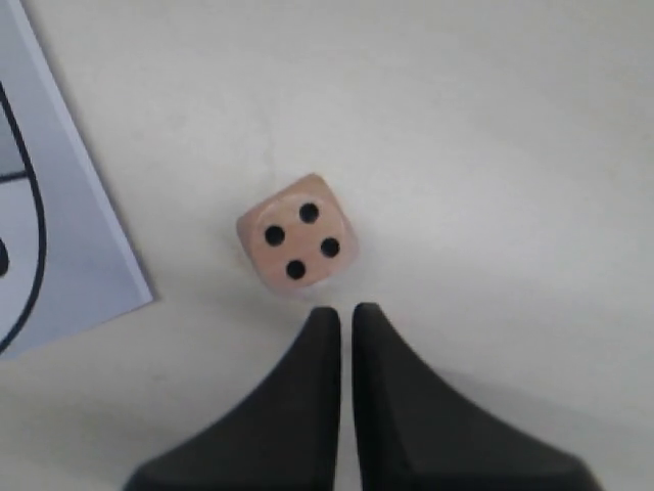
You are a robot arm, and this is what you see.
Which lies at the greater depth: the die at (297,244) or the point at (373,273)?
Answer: That would be the point at (373,273).
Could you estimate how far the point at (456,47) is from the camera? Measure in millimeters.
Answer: Close to 166 mm.
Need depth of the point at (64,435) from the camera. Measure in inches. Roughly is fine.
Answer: It's 7 in away.
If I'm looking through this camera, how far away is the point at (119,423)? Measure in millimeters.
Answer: Estimated at 170 mm.
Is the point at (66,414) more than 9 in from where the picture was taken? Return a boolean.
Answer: False
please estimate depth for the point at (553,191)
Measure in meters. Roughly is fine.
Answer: 0.17 m from the camera.
